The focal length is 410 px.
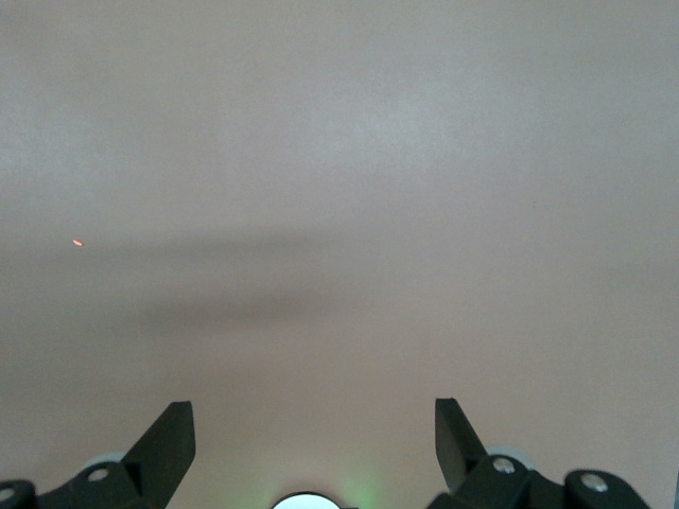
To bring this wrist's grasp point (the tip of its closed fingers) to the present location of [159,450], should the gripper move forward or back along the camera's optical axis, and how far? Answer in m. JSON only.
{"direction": "back", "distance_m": 0.042}

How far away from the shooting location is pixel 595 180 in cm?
62.5

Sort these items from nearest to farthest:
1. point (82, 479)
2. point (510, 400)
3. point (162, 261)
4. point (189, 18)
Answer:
point (82, 479) < point (189, 18) < point (162, 261) < point (510, 400)

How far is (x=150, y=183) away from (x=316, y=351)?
1.195ft

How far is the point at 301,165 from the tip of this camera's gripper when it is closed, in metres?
0.486

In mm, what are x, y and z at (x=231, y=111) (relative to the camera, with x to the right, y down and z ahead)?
(-159, -208, 589)

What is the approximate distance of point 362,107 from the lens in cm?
59.3

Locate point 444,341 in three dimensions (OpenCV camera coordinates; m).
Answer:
(0.167, 0.141, 0.674)

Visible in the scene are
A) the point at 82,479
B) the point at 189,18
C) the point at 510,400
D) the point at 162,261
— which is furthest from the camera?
the point at 510,400

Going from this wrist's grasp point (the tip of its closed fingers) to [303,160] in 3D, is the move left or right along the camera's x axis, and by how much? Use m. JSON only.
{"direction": "left", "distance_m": 0.046}

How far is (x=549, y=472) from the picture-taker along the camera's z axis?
28.91 inches

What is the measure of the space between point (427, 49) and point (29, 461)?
925mm

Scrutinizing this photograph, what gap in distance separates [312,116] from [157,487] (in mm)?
544

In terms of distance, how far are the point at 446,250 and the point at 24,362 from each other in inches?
27.56

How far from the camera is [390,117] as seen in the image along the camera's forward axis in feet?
1.956

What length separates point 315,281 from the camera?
2.119ft

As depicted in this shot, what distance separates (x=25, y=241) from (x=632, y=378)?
3.318 feet

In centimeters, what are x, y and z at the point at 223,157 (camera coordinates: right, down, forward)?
(-17.5, -14.5, 60.2)

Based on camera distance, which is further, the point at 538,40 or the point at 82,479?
the point at 538,40

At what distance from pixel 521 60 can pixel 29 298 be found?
32.55 inches

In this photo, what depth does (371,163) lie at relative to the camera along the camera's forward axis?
0.610 metres

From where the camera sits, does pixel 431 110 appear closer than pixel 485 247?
Yes

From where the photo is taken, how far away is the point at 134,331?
654 mm

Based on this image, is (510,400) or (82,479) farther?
(510,400)

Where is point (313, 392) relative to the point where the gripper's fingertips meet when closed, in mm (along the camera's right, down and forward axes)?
(-37, 169, 523)

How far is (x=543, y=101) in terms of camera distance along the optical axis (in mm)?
598

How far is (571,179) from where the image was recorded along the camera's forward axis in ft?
2.045
